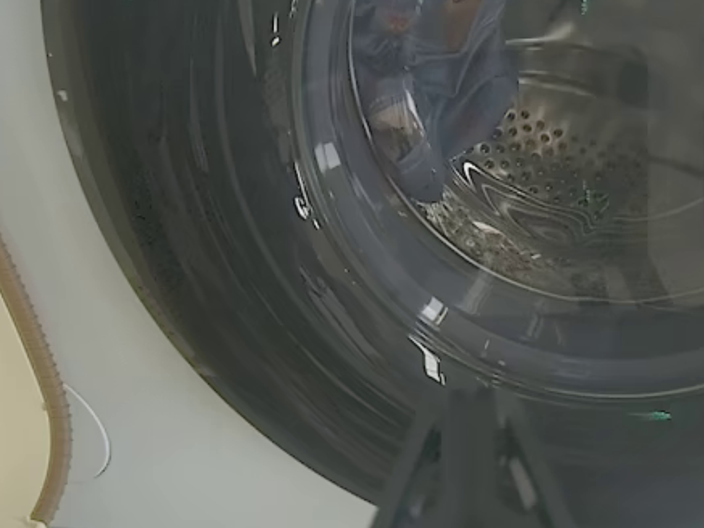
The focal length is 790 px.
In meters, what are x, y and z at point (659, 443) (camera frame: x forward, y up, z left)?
(0.389, -0.094, -0.159)

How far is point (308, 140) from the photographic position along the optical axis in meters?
0.392

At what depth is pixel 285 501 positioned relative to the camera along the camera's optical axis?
528mm

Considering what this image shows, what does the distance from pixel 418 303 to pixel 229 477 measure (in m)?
0.190

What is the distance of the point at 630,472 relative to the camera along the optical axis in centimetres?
39.8

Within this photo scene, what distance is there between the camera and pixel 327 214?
41.1cm

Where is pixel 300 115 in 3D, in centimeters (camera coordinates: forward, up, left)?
(38.3, 7.0, 2.3)

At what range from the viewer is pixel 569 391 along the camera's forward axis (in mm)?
409

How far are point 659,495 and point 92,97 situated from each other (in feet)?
1.103

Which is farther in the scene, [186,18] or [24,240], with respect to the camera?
[24,240]

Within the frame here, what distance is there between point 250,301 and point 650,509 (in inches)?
9.21

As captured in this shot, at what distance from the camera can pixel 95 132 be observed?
1.235 feet

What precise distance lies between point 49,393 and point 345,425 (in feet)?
0.613

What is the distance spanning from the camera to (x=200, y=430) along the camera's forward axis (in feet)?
1.683

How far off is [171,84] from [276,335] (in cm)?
13.0

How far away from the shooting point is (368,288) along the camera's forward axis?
425 mm

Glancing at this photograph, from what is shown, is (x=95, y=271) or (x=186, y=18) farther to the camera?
(x=95, y=271)

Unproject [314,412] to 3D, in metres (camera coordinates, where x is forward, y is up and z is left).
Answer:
(0.416, -0.077, 0.018)

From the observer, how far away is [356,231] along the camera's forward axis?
0.421 m

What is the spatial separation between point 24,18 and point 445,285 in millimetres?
242
